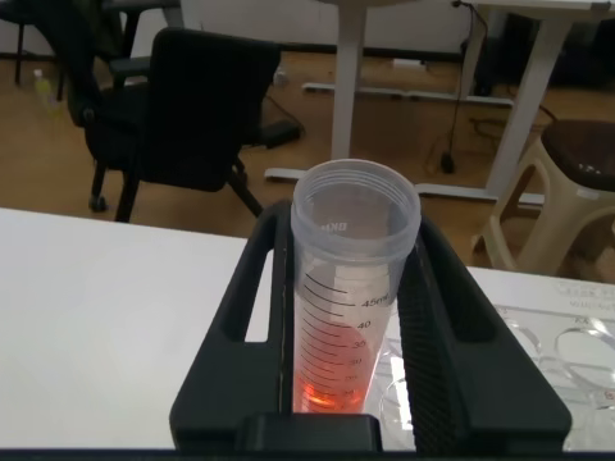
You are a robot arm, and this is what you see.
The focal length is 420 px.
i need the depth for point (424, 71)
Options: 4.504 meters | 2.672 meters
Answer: 2.672 meters
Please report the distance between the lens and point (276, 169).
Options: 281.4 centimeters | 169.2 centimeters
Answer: 169.2 centimeters
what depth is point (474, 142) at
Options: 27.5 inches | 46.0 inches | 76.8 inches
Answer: 76.8 inches
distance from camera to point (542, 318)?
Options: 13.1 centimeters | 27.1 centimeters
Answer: 27.1 centimeters
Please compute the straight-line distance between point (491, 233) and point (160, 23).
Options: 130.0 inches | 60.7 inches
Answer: 60.7 inches
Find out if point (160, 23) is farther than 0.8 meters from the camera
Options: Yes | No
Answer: Yes
